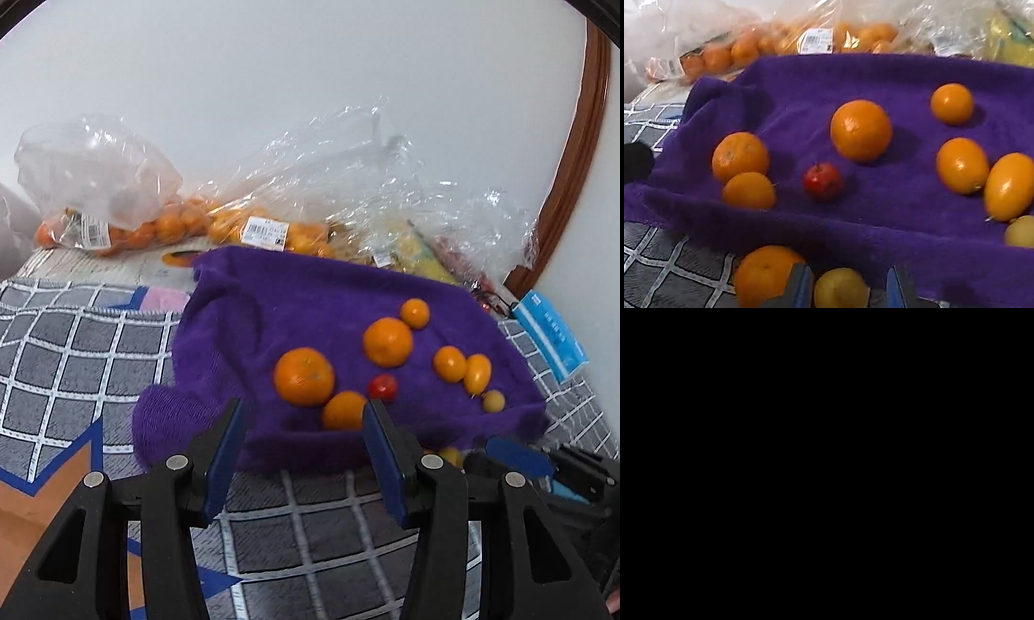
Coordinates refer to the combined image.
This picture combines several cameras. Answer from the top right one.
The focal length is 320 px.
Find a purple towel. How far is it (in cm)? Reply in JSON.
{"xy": [894, 212], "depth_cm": 19.4}
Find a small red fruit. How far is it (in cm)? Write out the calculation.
Pixel: (821, 182)
Opposite edges: (809, 168), (836, 194)
Size in pixels = sqrt((836 - 809)^2 + (194 - 168)^2) = 37 px
Real size ≈ 2.3 cm
Depth = focal length * real size / size in pixels = 320 * 2.3 / 37 = 19.9 cm
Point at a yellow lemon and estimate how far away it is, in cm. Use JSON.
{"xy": [840, 294], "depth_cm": 14.3}
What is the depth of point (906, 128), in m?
0.251
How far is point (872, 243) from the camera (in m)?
0.144
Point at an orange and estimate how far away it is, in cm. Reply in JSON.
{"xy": [767, 277], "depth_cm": 14.5}
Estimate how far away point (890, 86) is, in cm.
29.2
